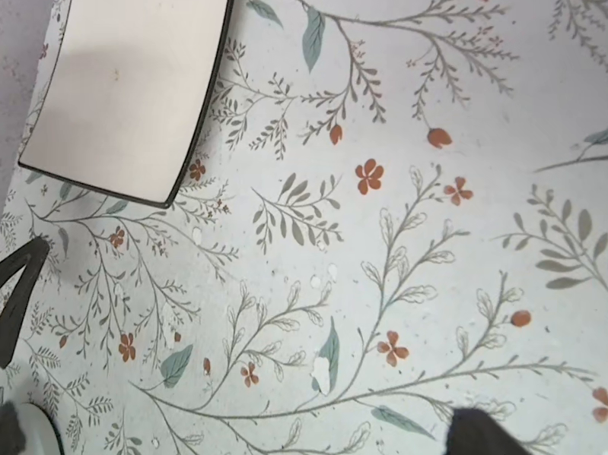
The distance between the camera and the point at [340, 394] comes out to 27 cm.
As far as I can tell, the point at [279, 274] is 30 cm from the camera.
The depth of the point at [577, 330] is 22 cm.
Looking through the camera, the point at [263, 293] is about 30 cm away.
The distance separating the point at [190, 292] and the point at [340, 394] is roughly 12 cm.
